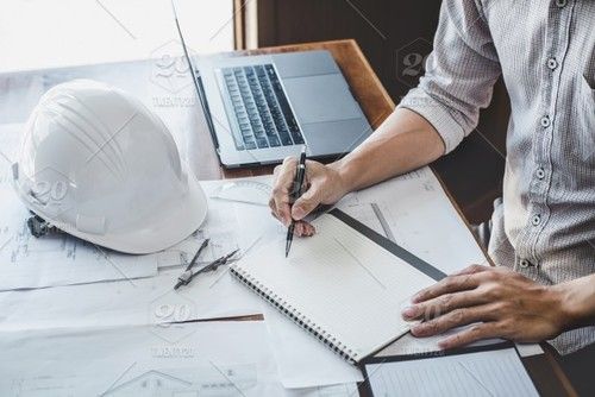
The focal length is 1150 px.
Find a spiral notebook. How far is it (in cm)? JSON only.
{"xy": [340, 283], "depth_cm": 131.8}
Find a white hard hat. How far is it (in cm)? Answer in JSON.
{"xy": [106, 170], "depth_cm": 132.6}
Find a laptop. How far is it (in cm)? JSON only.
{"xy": [276, 105], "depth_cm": 162.5}
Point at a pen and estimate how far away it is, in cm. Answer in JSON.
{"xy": [296, 195], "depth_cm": 142.6}
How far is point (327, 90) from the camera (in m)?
1.67
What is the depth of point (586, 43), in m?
1.37
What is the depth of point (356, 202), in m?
1.46
